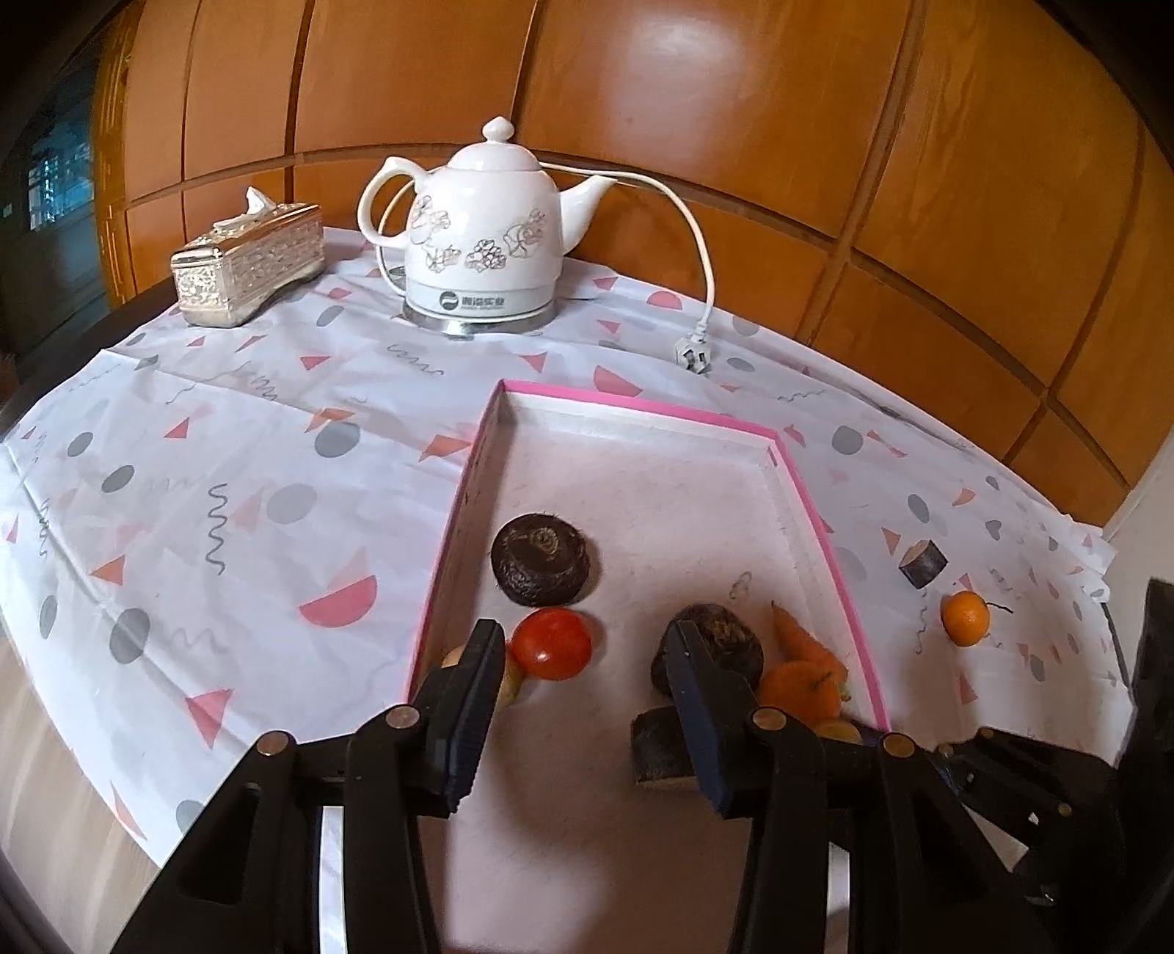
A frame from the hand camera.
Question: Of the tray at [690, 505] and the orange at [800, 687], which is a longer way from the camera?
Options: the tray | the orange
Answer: the tray

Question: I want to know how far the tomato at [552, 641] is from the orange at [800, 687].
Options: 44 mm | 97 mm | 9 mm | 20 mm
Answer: 97 mm

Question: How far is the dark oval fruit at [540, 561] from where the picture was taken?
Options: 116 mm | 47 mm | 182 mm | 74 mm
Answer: 182 mm

